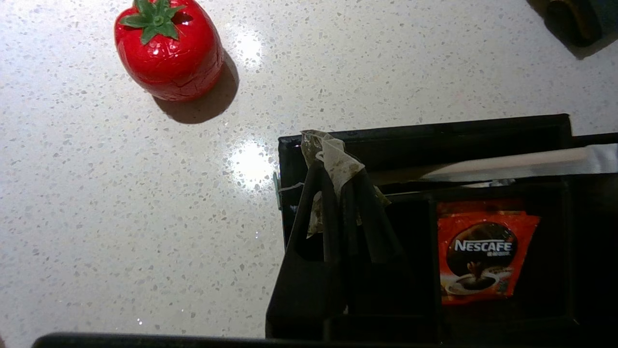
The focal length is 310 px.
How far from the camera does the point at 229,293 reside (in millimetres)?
240

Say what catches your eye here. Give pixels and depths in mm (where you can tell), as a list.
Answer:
- red coffee packet [483,252]: 198 mm
- tea bag [332,162]

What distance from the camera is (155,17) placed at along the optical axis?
0.706ft

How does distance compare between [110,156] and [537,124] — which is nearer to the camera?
[537,124]

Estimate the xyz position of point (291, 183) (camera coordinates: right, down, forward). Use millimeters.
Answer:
(-10, 3, 168)

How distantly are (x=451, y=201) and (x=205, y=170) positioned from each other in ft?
0.61

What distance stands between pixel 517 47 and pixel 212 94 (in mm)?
279

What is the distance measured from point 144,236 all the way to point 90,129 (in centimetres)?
10.6

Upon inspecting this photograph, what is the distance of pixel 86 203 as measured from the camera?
254 millimetres

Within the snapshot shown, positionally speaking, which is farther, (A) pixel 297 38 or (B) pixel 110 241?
(A) pixel 297 38

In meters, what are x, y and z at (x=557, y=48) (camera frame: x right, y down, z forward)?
(0.228, -0.119, 0.282)

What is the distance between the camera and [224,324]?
0.775 ft

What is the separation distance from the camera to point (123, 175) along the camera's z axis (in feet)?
0.85

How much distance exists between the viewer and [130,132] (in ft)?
0.87

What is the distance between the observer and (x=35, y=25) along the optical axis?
0.936 ft

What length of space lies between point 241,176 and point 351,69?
0.438ft

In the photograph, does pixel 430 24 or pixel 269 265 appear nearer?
pixel 269 265

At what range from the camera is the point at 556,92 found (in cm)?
27.6
